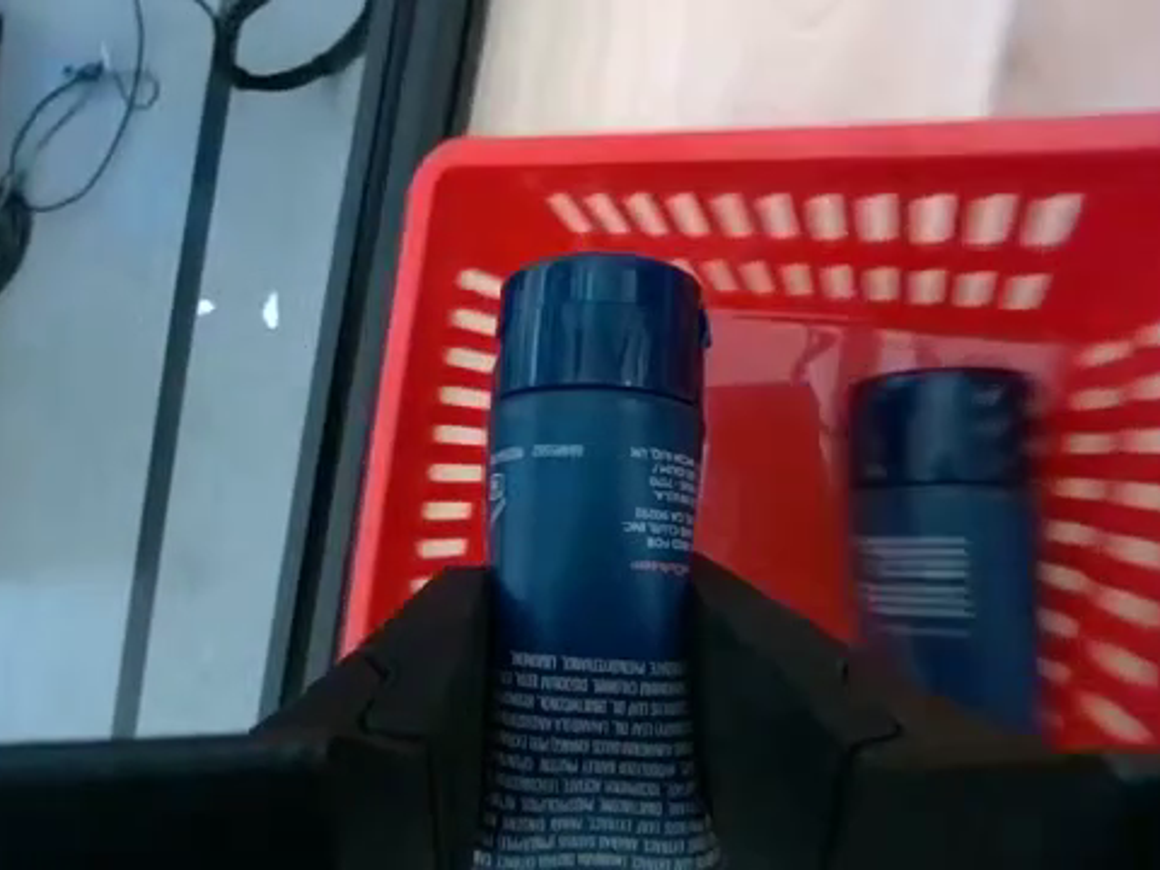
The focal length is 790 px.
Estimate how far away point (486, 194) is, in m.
0.126
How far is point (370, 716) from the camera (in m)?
0.063
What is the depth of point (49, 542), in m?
1.567
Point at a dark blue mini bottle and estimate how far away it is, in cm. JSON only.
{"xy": [600, 414], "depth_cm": 8.9}
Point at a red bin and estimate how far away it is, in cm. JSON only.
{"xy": [767, 196], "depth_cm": 10.8}
